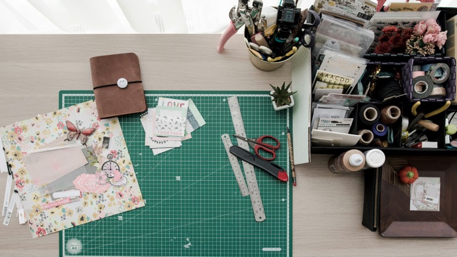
1. the brown leather notebook how wide
4.8 inches
2. Width of the metal ruler near (x=247, y=166) please.
0.8 inches
3. What's the minimum gripper opening that fits around the scissors?
2.1 inches
4. What's the physical length of the metal ruler near (x=247, y=166)?
12.7 inches
